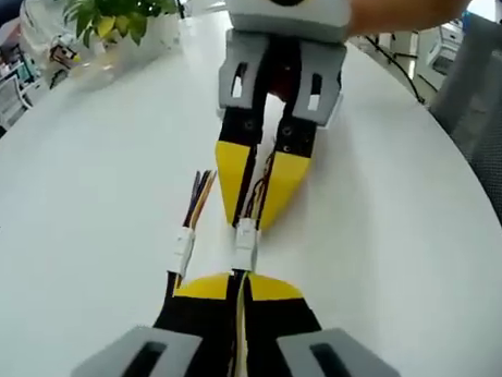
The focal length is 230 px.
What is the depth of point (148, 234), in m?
0.162
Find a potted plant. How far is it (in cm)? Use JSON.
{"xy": [133, 8], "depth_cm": 41.5}
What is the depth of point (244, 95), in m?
0.136
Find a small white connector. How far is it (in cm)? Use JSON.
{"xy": [247, 233], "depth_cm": 13.7}
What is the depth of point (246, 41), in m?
0.139
